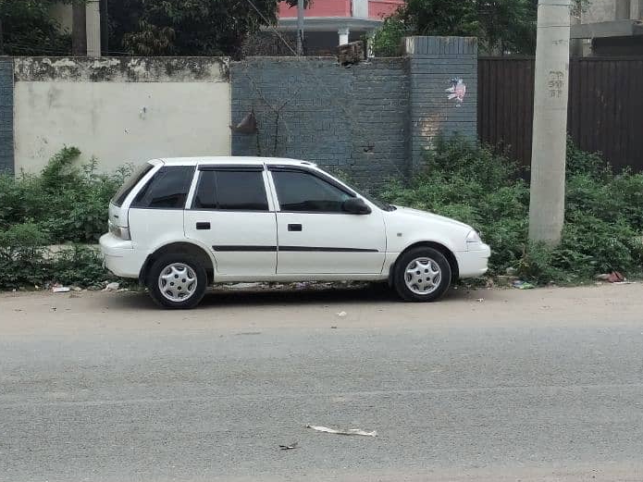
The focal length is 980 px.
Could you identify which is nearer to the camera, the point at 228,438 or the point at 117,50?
the point at 228,438

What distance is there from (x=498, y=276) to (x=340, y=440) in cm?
628

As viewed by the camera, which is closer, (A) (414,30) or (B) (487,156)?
(B) (487,156)

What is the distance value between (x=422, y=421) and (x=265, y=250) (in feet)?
13.2

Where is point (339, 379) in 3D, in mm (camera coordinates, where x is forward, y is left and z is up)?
(6988, -125, -988)

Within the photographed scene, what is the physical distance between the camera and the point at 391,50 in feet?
61.1

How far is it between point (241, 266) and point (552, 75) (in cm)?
456

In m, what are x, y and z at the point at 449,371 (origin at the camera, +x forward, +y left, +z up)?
(7.22, -0.94, -0.96)

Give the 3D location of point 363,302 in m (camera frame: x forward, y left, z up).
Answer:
(10.29, -0.44, -0.64)

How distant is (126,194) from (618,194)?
750cm

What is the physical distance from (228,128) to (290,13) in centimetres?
2401

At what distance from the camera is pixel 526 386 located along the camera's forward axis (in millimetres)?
6808

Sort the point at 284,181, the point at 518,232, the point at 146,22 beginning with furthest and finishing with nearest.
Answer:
the point at 146,22
the point at 518,232
the point at 284,181

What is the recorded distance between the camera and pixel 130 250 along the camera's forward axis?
31.2ft

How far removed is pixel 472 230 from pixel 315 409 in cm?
439

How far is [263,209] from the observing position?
385 inches

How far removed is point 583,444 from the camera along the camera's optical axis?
558cm

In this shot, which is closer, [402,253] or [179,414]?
[179,414]

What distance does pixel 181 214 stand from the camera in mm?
9623

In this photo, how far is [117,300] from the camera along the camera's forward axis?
1037 cm

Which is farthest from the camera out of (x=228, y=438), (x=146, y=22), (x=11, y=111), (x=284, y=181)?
(x=146, y=22)

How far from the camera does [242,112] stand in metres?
15.2

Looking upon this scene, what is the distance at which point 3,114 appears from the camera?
14865mm
